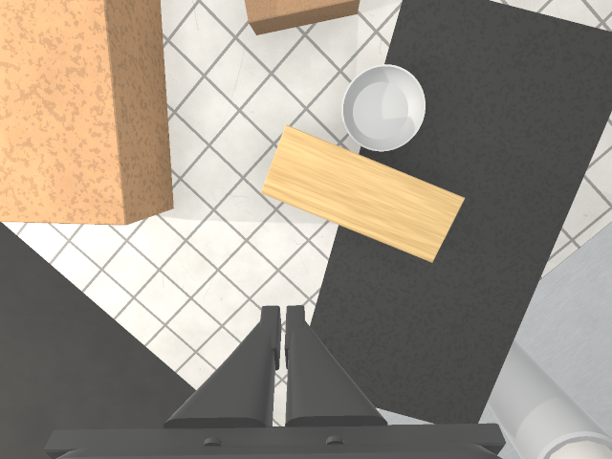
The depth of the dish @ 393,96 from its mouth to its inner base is 1.6 centimeters.
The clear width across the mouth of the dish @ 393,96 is 6.8 centimeters.
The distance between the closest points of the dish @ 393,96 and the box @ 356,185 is 0.8 centimeters.
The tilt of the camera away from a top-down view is 13°.
